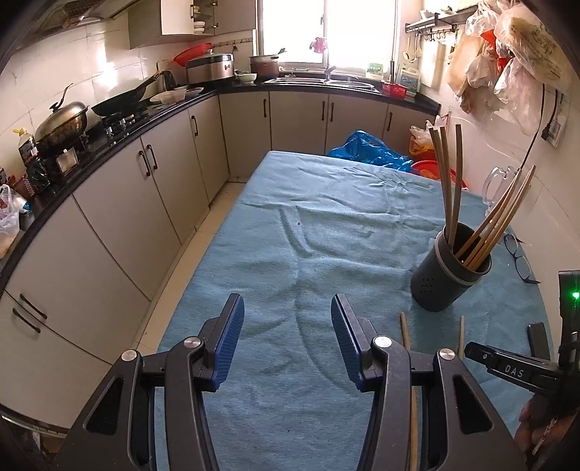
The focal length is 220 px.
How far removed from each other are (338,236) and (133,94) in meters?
1.118

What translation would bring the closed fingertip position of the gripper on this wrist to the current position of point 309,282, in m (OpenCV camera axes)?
(0.027, 0.017, 0.154)

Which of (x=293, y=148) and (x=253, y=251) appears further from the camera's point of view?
(x=293, y=148)

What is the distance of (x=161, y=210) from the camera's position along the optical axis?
3.142 ft

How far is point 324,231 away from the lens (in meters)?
0.347

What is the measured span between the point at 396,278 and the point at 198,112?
1284mm

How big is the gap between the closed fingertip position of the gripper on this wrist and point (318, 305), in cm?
14.3

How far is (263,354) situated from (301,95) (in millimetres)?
1363

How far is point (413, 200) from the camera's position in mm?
417

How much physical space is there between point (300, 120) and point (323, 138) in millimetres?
186

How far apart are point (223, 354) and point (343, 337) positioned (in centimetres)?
5.2

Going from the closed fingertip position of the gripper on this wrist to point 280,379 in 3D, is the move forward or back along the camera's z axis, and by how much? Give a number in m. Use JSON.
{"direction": "forward", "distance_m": 0.070}

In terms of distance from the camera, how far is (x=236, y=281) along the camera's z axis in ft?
0.926

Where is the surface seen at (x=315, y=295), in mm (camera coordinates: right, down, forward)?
(34, 67, 271)

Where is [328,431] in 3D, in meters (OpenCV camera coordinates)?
(0.041, 0.190, 0.160)

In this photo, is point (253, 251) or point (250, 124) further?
point (250, 124)

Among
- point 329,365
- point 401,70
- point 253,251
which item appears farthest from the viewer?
point 401,70

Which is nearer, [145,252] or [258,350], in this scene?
[258,350]

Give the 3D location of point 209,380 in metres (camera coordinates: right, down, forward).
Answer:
(-0.027, 0.048, 0.063)

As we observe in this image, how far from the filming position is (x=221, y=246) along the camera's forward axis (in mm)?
322

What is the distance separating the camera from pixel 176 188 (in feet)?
3.439

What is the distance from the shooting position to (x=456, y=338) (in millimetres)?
218

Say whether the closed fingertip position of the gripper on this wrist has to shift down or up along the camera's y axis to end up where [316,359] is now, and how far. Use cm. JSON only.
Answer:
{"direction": "down", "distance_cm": 9.3}

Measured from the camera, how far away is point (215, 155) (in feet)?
4.585

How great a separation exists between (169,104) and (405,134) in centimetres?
141.7

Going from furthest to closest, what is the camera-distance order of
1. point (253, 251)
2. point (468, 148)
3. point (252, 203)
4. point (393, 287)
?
point (468, 148) > point (252, 203) > point (253, 251) > point (393, 287)

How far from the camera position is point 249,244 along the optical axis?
12.88 inches
